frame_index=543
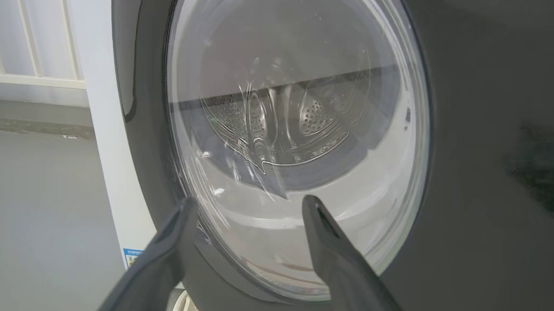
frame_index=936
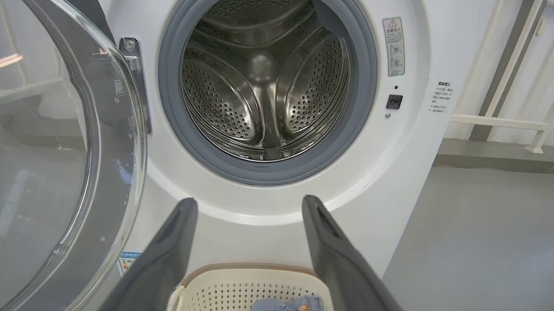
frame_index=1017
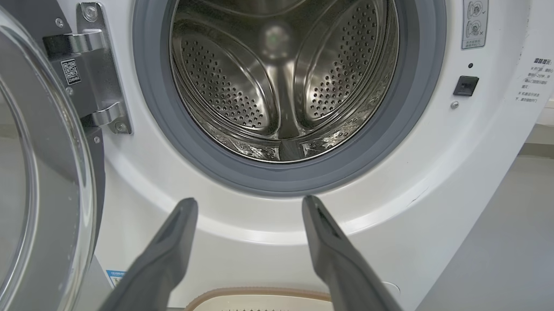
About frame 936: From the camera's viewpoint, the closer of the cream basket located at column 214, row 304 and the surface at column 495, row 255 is the cream basket located at column 214, row 304.
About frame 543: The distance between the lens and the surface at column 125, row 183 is 40.9cm.
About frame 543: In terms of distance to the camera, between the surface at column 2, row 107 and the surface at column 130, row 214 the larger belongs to the surface at column 2, row 107.
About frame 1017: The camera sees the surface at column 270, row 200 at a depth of 36.4cm.
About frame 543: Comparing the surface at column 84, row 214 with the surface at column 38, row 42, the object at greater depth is the surface at column 38, row 42.
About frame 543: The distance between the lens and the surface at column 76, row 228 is 66.5cm.
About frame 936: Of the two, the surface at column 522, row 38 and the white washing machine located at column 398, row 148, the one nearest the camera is the white washing machine located at column 398, row 148.
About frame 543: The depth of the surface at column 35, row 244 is 59.8cm.
